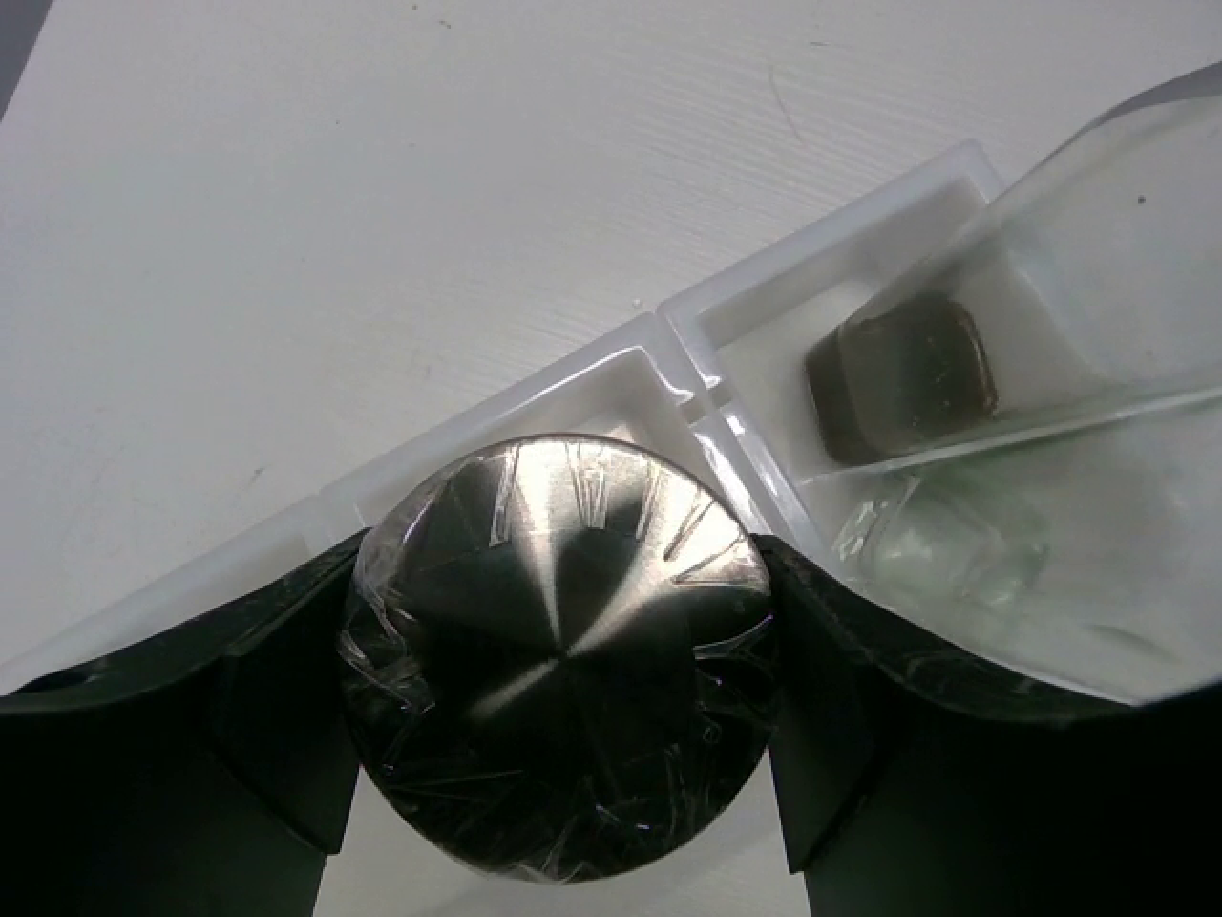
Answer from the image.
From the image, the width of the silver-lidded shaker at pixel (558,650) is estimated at 6.4 centimeters.
